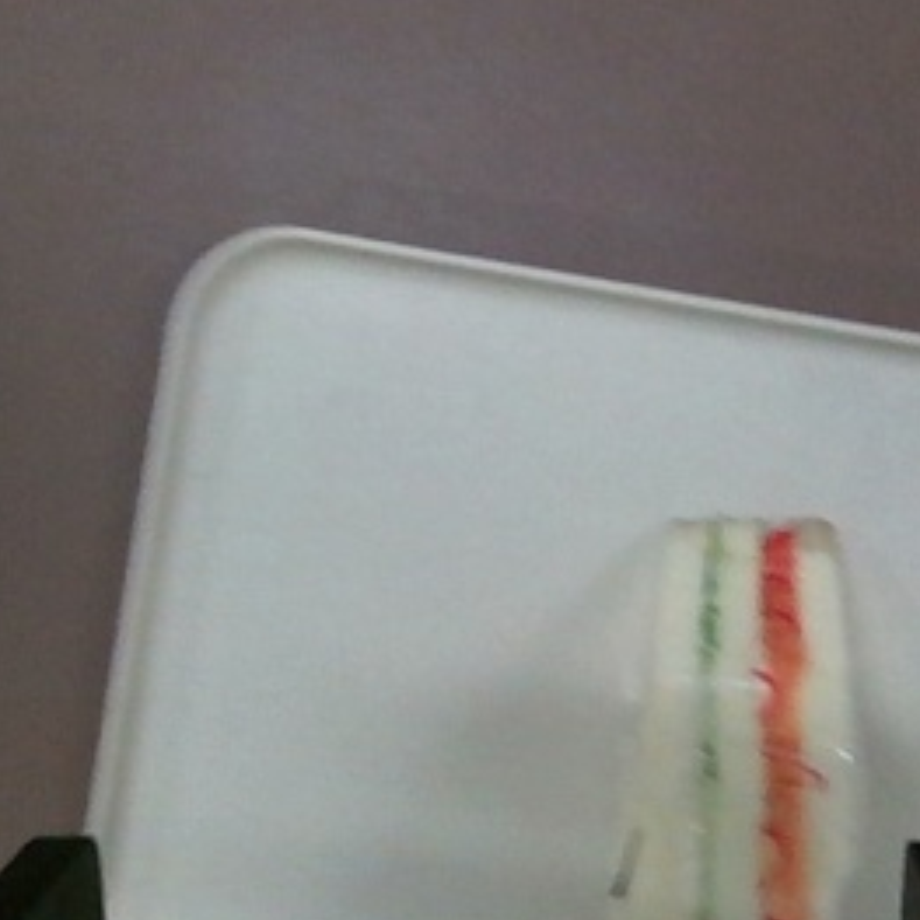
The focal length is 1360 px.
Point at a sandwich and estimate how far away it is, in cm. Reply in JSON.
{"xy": [736, 778], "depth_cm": 33.2}
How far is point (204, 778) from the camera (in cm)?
40.0
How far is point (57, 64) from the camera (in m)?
0.402
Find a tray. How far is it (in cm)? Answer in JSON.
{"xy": [362, 446], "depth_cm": 40.0}
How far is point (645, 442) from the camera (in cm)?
40.0
